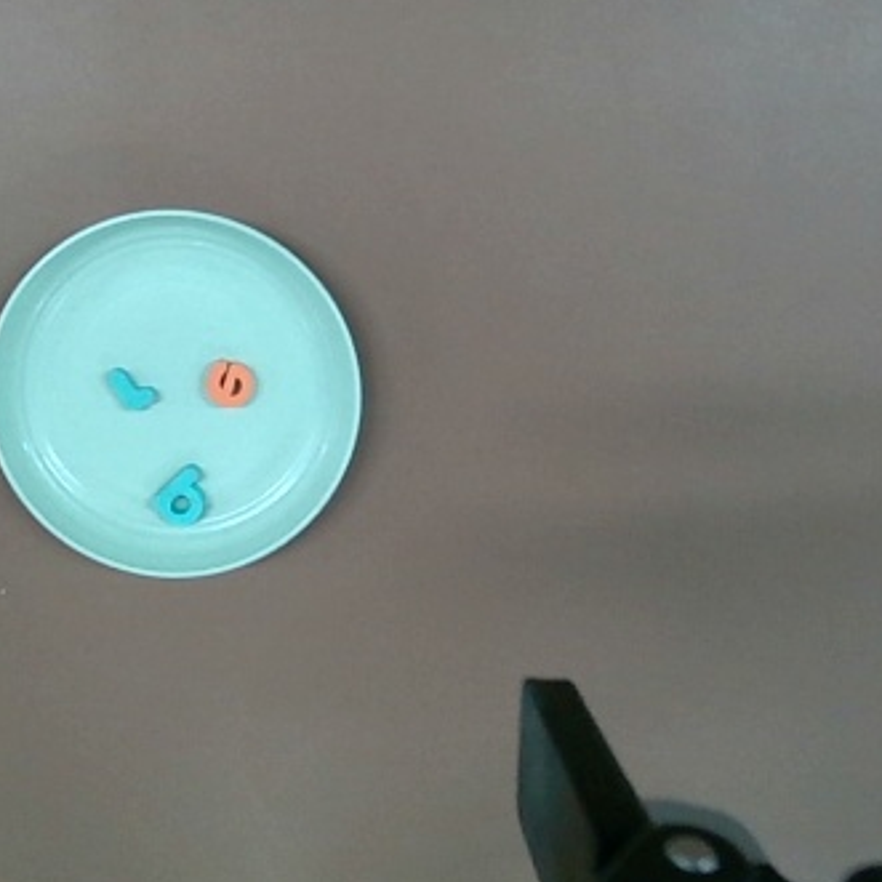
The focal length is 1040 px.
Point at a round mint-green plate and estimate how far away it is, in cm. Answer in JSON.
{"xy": [155, 297], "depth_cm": 55.4}
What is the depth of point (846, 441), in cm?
56.9
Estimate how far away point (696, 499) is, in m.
0.575
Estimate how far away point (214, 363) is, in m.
0.559
